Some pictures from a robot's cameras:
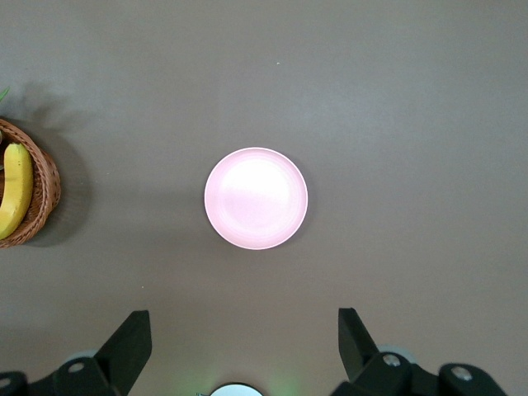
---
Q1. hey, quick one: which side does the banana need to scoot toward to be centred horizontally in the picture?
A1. Right.

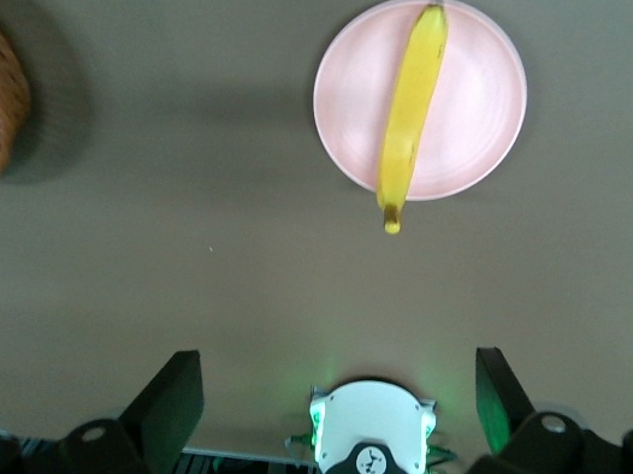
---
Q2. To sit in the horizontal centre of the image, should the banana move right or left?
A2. Left.

